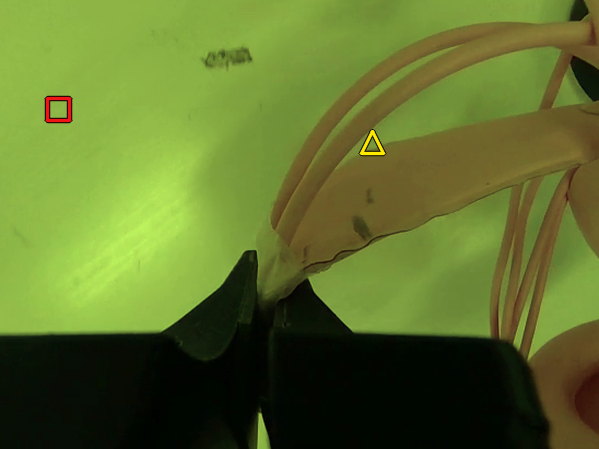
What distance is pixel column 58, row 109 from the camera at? 25.7 centimetres
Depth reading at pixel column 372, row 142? 29.4 centimetres
